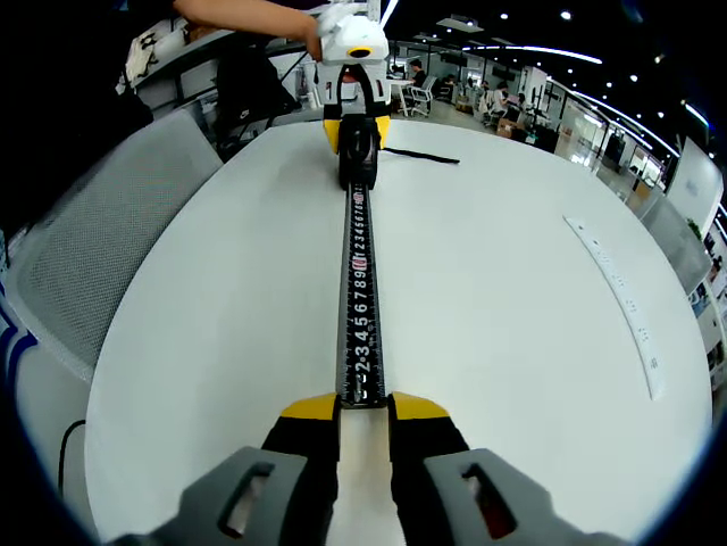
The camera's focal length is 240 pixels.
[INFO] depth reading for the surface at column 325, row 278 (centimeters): 18.7
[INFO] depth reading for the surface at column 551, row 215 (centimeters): 27.5
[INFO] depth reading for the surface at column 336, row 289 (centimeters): 18.0
